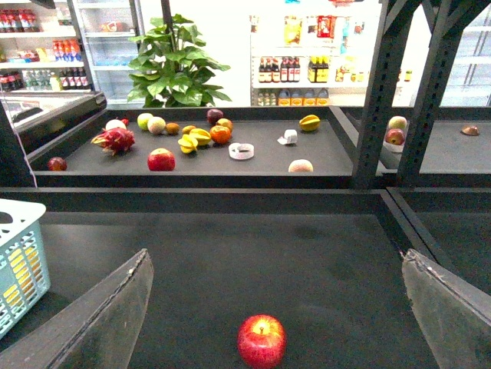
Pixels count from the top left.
Prompt: Gripper vs the red apple at column 261, row 340 in the camera picture: move up or move down to point straight at it? Tell me briefly.
Response: Move down in the image.

Prompt: How far away does the red apple at column 261, row 340 sit from the point where this was shot? Tell me briefly.
Response: About 45.8 cm.

